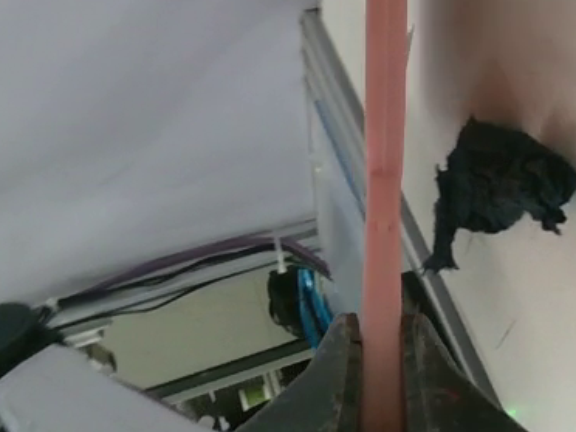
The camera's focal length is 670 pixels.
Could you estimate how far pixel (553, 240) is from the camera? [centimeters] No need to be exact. 18 cm.
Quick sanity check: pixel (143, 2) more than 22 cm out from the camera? Yes.
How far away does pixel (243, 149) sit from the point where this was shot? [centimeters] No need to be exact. 62 cm.
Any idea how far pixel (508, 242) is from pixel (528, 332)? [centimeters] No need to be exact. 3 cm.
